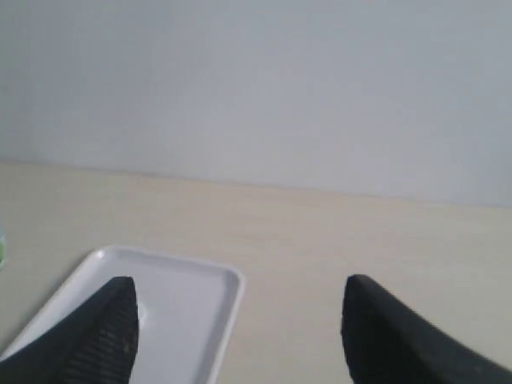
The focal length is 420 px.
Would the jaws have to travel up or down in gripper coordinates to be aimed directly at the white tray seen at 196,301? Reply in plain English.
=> For pointing at the white tray seen at 196,301, the required vertical shift in the gripper's frame is down.
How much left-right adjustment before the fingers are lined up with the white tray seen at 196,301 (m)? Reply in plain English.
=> In the left-right direction, the white tray seen at 196,301 is displaced from the claw by 0.043 m left.
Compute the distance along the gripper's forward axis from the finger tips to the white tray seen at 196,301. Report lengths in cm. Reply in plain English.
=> Only counting the approach direction, the white tray seen at 196,301 is forward of the fingertip plane by 29.3 cm.
